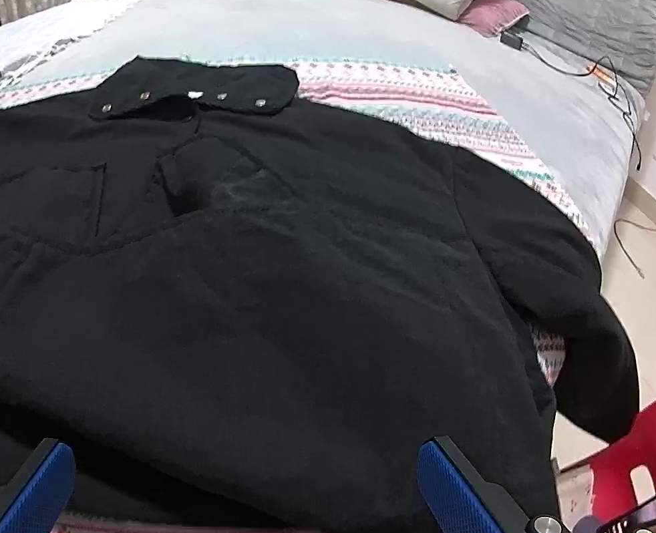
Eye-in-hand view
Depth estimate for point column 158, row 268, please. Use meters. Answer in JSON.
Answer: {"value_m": 0.217}
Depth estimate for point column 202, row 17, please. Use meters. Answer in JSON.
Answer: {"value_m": 0.751}
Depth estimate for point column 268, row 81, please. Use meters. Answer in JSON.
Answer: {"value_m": 0.458}
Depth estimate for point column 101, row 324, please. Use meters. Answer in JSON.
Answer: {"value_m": 0.181}
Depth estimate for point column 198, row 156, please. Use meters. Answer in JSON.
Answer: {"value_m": 0.296}
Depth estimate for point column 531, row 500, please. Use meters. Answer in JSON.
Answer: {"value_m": 0.161}
